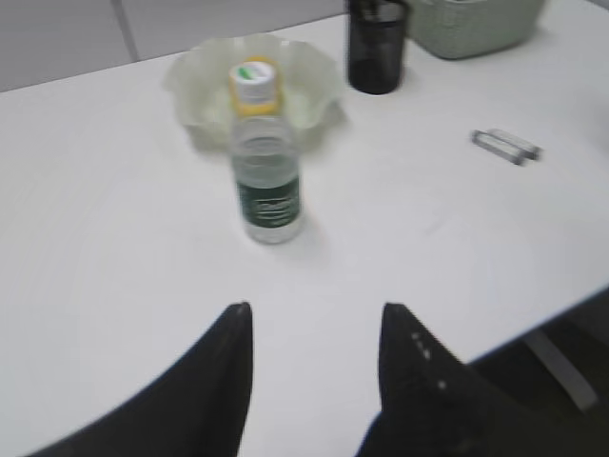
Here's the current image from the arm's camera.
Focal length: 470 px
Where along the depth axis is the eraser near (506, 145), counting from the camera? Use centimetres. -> ~54.5 cm
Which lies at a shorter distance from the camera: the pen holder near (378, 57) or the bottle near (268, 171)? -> The bottle
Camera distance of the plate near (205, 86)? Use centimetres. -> ~59.3 cm
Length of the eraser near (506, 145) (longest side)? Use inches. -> ~3.0 in
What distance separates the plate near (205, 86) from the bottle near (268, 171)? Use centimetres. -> ~26.6 cm
